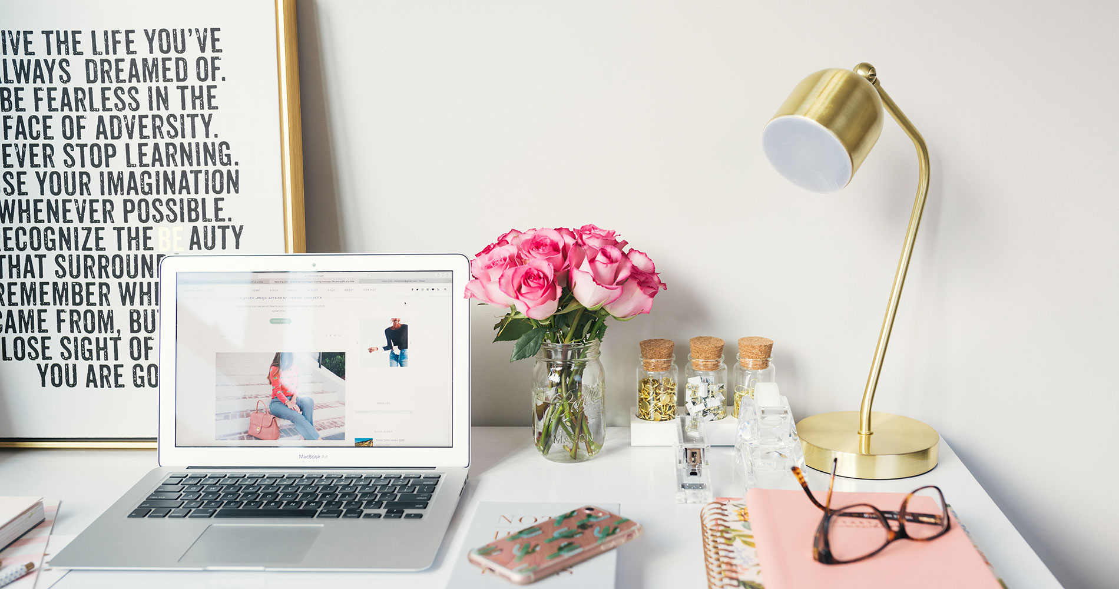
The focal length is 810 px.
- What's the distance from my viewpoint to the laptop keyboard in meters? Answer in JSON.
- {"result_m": 0.761}
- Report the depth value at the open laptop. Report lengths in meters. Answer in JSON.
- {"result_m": 0.827}
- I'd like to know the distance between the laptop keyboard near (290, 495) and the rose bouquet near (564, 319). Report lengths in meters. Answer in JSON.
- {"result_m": 0.317}
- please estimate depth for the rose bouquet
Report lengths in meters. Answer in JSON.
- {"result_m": 0.847}
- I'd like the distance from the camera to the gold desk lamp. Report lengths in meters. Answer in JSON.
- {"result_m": 0.738}
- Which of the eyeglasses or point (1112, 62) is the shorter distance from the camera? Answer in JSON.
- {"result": "eyeglasses"}
